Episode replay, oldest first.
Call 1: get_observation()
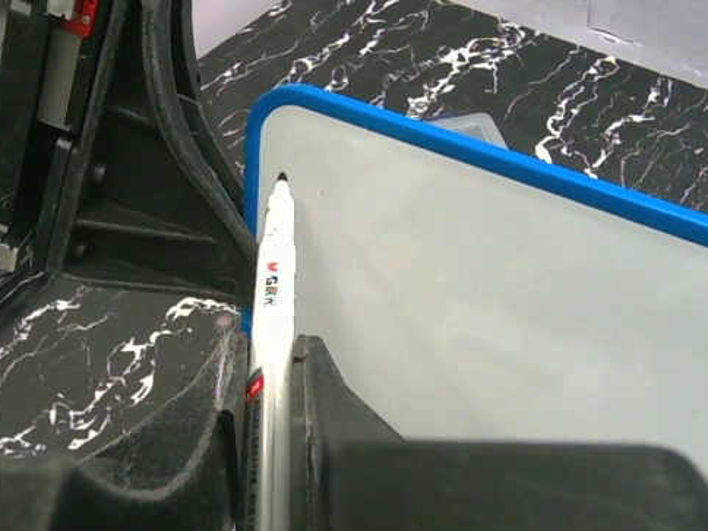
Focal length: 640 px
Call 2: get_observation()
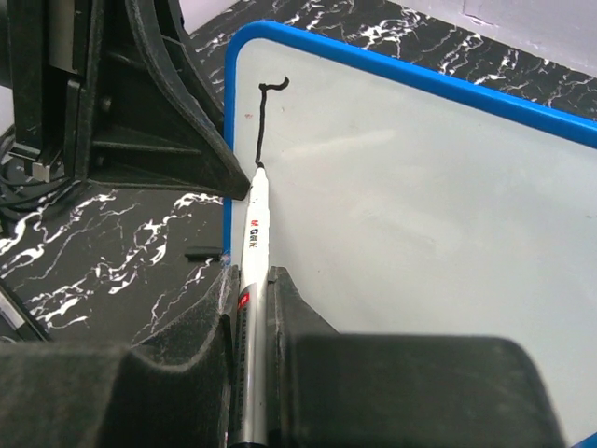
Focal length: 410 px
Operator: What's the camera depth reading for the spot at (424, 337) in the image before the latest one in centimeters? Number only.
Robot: 21.4
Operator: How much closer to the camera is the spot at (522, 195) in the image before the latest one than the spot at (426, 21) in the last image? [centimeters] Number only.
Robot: 48.3
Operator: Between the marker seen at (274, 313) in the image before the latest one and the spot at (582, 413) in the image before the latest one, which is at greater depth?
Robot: spot at (582, 413) in the image before the latest one
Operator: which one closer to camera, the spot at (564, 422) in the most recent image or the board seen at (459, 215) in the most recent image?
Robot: board seen at (459, 215) in the most recent image
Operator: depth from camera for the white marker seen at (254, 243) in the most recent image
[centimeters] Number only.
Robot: 15.0
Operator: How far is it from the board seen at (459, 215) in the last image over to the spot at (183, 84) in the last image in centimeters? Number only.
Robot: 12.6
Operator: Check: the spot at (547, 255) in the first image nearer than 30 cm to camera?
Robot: yes
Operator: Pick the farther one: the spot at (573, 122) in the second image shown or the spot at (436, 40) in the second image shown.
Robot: spot at (436, 40) in the second image shown
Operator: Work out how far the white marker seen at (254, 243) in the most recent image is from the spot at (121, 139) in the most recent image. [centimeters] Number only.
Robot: 8.1
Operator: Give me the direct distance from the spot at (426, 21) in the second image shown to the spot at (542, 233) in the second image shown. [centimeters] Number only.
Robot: 61.2
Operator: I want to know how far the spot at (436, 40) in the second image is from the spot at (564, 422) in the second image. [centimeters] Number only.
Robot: 58.2
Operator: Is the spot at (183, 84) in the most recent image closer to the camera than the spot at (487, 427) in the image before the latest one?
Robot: yes
